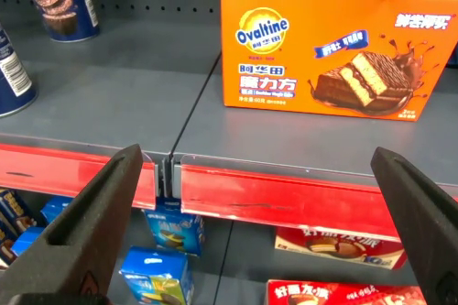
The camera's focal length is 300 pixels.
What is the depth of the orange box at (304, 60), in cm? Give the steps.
Physical size: about 18.5 cm
Edges: (223, 60), (446, 60)
Size in pixels = 446 - 223 = 223 px
Depth = focal length * physical size / size in pixels = 300 * 18.5 / 223 = 24.9 cm
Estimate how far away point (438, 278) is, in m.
0.082
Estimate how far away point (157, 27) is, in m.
0.437
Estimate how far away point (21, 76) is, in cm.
28.2
